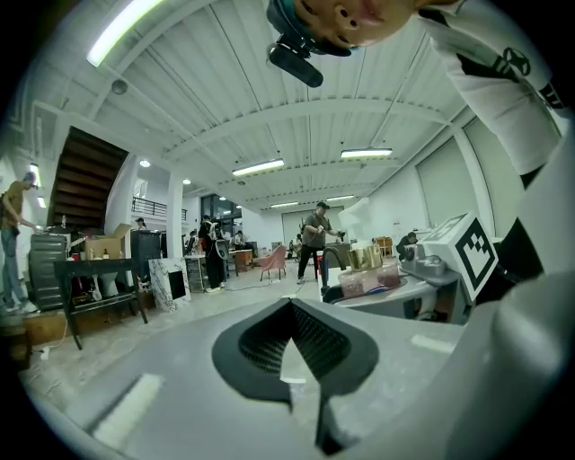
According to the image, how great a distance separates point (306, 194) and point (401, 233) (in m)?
3.38

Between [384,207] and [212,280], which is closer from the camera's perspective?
[212,280]

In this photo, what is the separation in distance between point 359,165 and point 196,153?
3.92 m

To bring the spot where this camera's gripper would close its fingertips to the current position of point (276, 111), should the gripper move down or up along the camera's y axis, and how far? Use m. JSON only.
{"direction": "up", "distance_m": 1.786}

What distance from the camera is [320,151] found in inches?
111.10

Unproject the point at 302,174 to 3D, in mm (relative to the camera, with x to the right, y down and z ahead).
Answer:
(353, -1541, 3521)

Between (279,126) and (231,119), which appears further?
(279,126)

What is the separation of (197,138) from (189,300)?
2.73 meters

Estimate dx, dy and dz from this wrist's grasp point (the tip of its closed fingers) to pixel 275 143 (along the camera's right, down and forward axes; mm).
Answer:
(-288, -1818, 2321)

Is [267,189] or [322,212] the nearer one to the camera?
[322,212]

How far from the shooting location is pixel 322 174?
3.82 m

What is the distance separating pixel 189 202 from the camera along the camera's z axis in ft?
16.40

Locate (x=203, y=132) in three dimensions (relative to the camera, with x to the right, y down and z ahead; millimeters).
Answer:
(-1436, -1656, 1749)

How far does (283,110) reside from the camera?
5.146ft

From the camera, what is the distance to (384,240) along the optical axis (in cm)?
409.9

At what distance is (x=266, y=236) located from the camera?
470.4 cm

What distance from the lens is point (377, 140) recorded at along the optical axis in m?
2.36

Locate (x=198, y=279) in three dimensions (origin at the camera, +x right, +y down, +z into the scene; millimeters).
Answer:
(-2091, 1117, 2675)

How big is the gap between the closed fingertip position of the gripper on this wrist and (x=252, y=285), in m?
3.03

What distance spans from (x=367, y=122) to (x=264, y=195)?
3.57m

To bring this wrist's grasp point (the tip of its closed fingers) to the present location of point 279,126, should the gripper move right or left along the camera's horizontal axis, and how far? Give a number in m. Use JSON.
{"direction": "left", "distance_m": 0.172}

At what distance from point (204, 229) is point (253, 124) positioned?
2196mm

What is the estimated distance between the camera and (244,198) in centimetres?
447.5

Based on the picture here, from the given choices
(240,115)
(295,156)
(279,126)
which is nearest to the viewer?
(240,115)

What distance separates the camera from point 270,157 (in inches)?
113.98

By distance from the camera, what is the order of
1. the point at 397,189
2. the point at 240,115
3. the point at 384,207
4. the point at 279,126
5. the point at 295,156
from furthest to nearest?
the point at 384,207 > the point at 397,189 > the point at 295,156 > the point at 279,126 > the point at 240,115

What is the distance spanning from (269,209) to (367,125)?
148.67 inches
